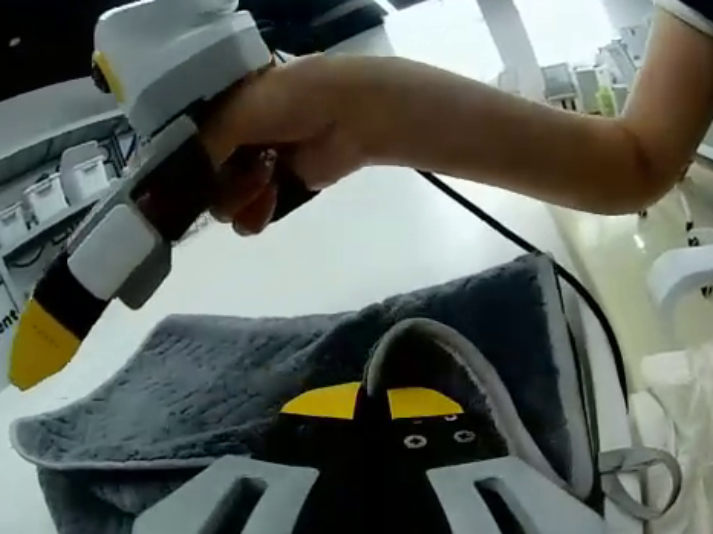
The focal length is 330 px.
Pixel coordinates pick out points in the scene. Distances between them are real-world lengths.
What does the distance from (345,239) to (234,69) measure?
0.981 feet

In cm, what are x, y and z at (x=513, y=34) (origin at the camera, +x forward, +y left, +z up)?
(372.4, -250.6, 367.0)

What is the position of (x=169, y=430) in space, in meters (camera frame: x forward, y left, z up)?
(0.152, 0.112, -0.100)

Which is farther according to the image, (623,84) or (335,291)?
(623,84)

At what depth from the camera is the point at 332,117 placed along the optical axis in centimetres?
12.0

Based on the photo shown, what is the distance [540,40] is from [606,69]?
1641 millimetres

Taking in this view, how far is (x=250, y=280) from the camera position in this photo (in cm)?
39.9

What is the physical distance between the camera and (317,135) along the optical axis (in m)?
0.125

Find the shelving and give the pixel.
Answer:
(13, 169)

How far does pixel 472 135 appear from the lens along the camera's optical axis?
0.428ft

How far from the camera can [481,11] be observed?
12.222 ft

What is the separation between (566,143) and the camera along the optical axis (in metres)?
0.133

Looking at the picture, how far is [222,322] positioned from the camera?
0.260m

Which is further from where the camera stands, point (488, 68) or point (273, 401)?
point (488, 68)

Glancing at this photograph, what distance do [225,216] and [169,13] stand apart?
0.100 m

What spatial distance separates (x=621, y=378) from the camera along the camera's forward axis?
97 mm

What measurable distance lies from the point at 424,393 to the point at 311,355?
0.297ft

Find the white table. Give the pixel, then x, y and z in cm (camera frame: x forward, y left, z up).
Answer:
(377,233), at (37.3, -2.4, 3.9)

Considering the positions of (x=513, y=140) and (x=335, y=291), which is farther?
(x=335, y=291)
